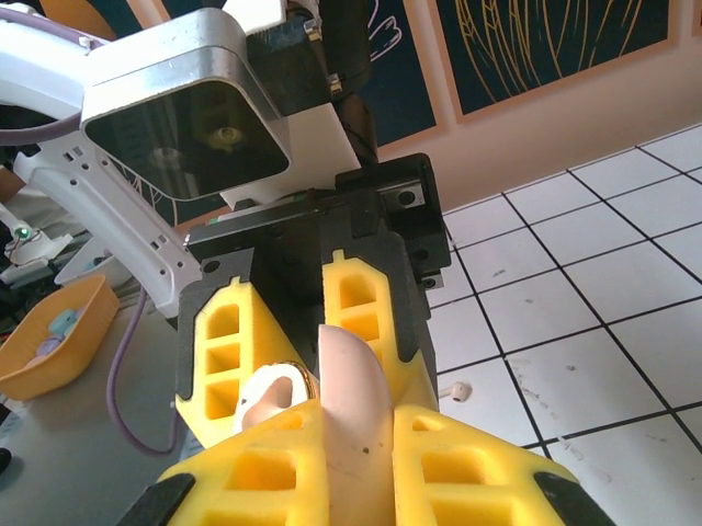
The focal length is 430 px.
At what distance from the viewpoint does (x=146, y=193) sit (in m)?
0.731

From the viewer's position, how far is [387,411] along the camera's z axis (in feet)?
0.278

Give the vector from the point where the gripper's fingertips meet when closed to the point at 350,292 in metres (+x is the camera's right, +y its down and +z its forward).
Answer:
(-0.002, -0.027, 0.037)

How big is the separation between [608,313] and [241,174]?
16.70 inches

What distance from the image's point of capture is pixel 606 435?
339 mm

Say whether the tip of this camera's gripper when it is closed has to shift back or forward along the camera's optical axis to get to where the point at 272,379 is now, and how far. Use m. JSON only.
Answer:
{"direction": "forward", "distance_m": 0.020}

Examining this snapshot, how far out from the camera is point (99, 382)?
67.0cm

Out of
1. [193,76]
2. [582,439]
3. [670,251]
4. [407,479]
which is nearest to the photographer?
[407,479]

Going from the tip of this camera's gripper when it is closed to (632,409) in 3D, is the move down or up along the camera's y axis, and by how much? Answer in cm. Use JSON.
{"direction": "down", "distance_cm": 8.0}

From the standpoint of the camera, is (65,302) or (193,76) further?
(65,302)

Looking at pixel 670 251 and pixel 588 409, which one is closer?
pixel 588 409

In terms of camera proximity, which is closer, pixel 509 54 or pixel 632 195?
pixel 632 195

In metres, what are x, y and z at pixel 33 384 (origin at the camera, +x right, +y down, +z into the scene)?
(-0.495, 0.182, 0.669)

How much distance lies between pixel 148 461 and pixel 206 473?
527 millimetres

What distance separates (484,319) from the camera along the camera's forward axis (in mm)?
481

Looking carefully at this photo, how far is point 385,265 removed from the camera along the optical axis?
0.127 metres

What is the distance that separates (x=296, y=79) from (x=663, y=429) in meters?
0.375

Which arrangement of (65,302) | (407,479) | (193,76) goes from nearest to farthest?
1. (407,479)
2. (193,76)
3. (65,302)

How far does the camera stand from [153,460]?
1.640ft

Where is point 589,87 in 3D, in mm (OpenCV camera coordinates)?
(369, -279, 663)

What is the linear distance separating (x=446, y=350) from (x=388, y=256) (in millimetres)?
362

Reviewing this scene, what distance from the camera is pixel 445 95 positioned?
2.181 ft

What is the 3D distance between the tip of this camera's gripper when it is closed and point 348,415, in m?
0.013

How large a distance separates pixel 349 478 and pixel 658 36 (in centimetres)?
80.7

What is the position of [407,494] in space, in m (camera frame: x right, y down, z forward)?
(0.008, 0.030, 0.057)

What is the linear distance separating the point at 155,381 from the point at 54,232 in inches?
38.66

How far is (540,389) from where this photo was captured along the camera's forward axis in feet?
1.284
